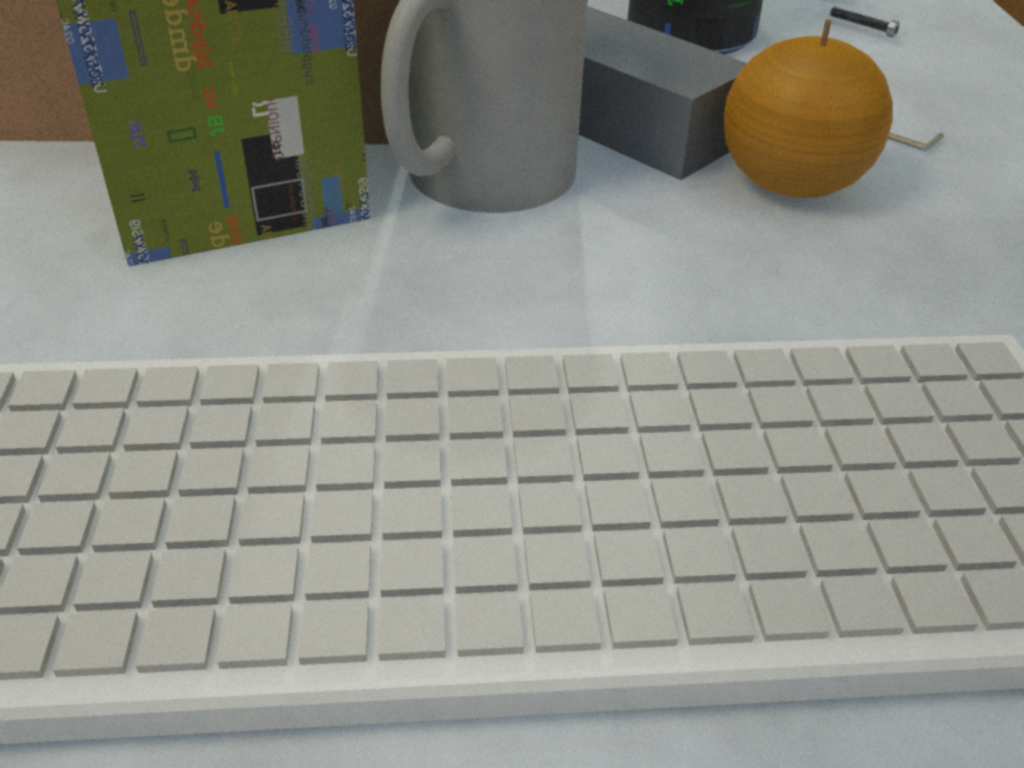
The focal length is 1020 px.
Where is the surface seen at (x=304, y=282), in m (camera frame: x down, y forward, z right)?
(-0.039, 0.388, -0.079)

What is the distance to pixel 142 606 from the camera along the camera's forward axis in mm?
256

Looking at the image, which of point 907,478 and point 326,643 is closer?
point 326,643

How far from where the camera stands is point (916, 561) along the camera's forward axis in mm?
269

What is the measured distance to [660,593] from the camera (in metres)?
0.259

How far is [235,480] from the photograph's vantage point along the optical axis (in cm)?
28.6

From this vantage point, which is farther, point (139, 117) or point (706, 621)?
point (139, 117)

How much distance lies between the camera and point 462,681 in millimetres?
242

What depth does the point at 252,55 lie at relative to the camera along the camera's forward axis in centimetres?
36.2

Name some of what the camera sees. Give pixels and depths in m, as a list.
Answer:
- bolt (866, 21): 0.589 m
- mug (485, 99): 0.397 m

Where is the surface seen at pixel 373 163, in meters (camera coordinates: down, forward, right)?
(-0.100, 0.460, -0.063)

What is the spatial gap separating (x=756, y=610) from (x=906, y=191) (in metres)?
0.266

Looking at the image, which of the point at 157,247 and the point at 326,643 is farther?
the point at 157,247

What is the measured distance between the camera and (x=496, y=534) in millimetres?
276

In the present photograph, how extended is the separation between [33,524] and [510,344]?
0.540ft

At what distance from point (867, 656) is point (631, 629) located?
0.058 metres

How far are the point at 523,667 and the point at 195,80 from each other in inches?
9.41

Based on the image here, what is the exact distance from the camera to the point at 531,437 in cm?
30.2
